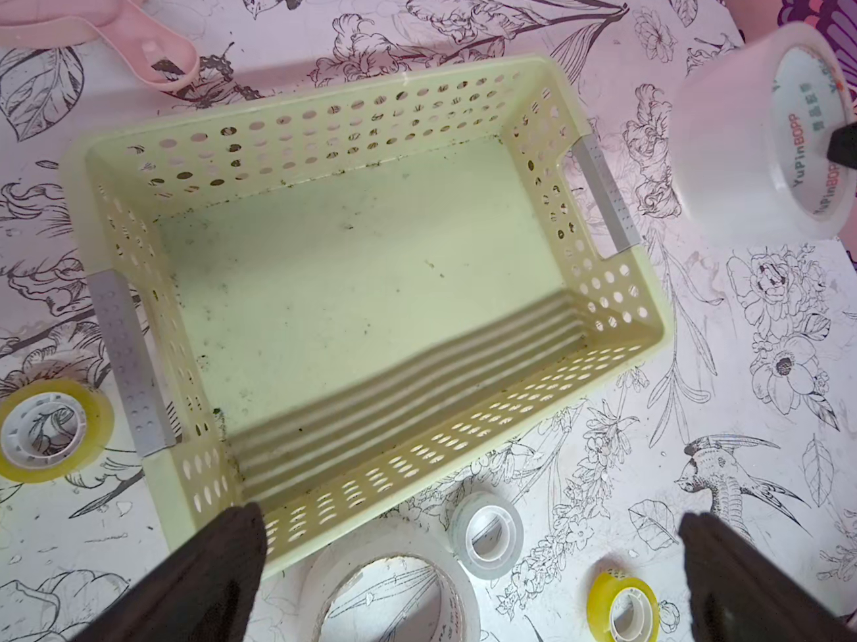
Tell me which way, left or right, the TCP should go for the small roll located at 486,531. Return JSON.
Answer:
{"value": "right"}
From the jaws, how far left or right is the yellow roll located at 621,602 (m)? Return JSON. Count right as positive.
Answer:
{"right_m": 0.109}
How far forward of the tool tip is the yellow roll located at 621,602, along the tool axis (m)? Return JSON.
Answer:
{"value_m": 0.125}
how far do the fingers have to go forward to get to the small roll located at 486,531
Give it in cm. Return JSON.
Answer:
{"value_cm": 13.5}
